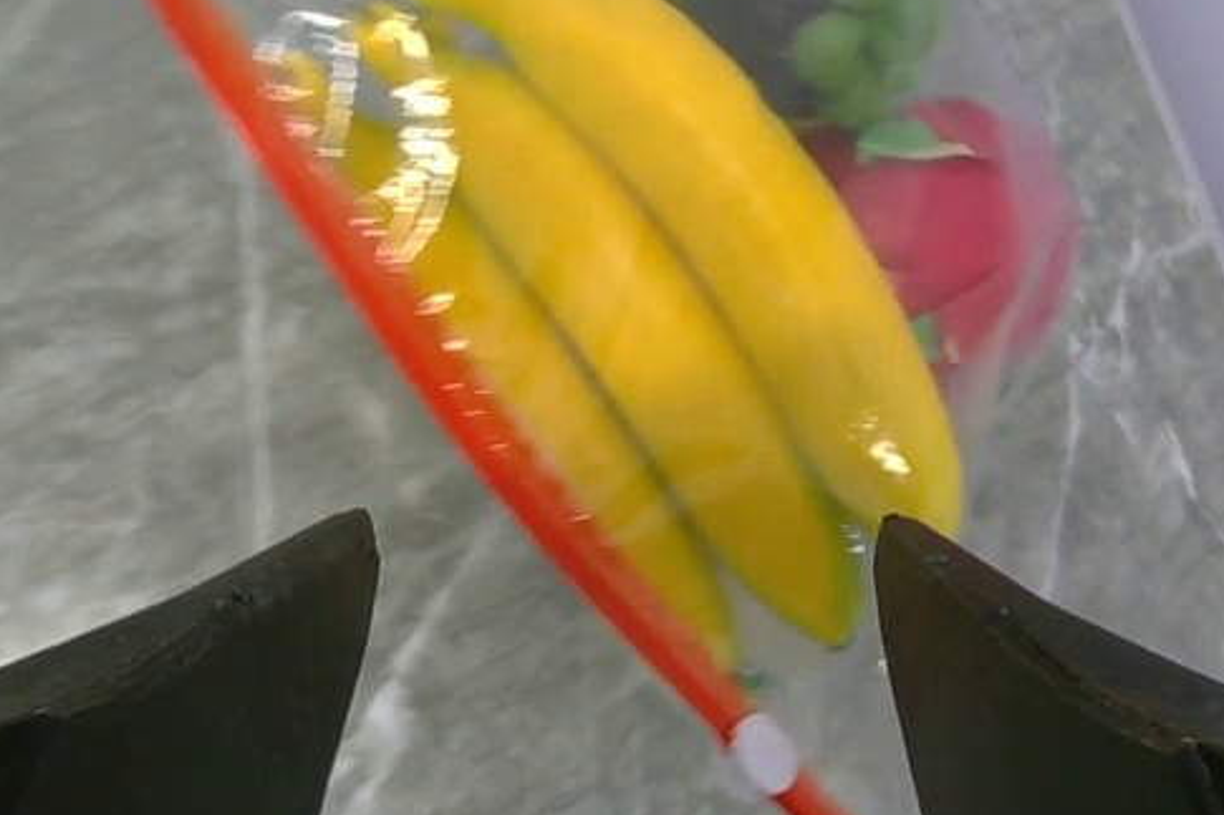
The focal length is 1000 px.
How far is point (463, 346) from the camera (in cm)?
19.6
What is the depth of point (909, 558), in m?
0.13
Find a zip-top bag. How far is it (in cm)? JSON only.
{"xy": [586, 200], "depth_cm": 22.3}
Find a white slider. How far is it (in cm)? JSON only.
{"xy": [763, 750], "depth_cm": 19.6}
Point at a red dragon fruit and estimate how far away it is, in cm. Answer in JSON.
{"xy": [965, 220], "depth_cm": 26.6}
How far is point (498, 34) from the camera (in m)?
0.21
